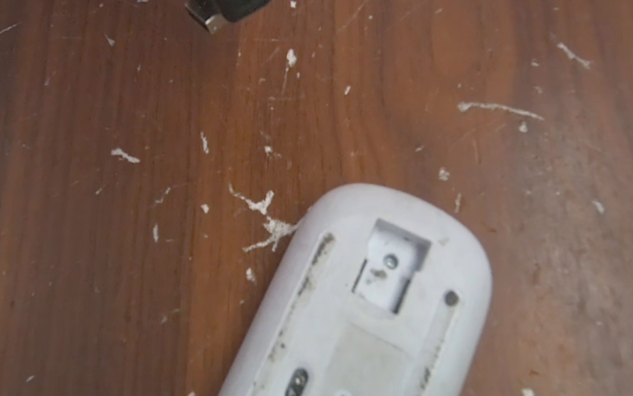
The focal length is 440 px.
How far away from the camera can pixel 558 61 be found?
0.152 meters

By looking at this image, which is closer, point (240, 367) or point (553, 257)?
point (240, 367)

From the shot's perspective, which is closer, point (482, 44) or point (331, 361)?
point (331, 361)

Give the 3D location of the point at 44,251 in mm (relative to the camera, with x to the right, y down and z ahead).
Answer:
(-97, 18, 148)

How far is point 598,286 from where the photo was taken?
0.431ft

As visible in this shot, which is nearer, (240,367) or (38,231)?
(240,367)

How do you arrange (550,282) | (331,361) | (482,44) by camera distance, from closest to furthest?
1. (331,361)
2. (550,282)
3. (482,44)

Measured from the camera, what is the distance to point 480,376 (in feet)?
0.413

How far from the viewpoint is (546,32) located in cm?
15.5

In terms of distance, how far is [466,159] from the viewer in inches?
5.78

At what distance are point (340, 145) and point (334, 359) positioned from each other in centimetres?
6.9

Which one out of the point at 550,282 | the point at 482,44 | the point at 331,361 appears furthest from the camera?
the point at 482,44

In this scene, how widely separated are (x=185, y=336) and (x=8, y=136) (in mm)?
105

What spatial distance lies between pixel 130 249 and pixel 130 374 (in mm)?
37

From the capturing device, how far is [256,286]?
141 mm

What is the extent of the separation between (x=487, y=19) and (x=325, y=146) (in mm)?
71

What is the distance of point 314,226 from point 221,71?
0.252 feet

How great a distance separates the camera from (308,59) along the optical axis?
16.2cm

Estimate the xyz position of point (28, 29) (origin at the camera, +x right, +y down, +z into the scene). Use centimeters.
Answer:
(-12.4, -6.7, 17.7)

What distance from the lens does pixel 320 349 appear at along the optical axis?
10.8cm

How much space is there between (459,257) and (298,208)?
55mm

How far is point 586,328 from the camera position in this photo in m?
0.128

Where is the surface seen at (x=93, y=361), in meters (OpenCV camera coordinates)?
(-0.073, 0.050, 0.137)
